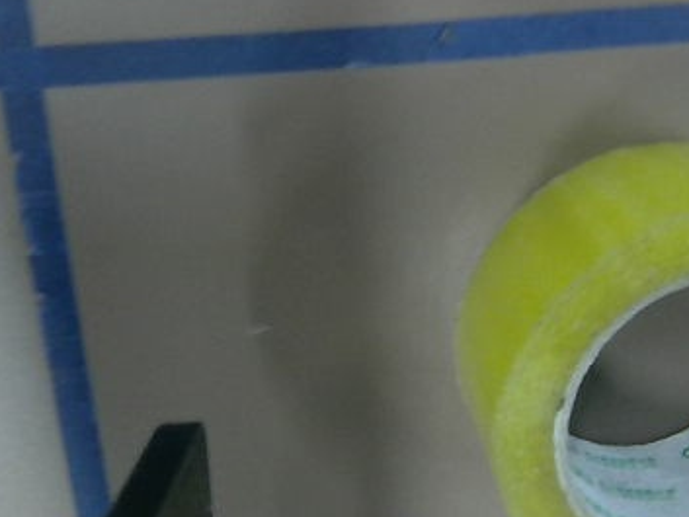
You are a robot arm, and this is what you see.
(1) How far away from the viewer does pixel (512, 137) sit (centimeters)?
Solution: approx. 22.9 centimeters
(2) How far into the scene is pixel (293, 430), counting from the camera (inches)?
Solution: approx. 10.1 inches
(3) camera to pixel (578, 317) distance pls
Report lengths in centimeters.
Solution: approx. 19.8 centimeters
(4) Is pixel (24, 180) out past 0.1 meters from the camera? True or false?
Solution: true
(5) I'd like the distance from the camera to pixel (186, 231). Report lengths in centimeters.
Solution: approx. 23.2 centimeters
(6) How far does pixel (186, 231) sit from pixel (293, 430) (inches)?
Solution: approx. 2.6 inches
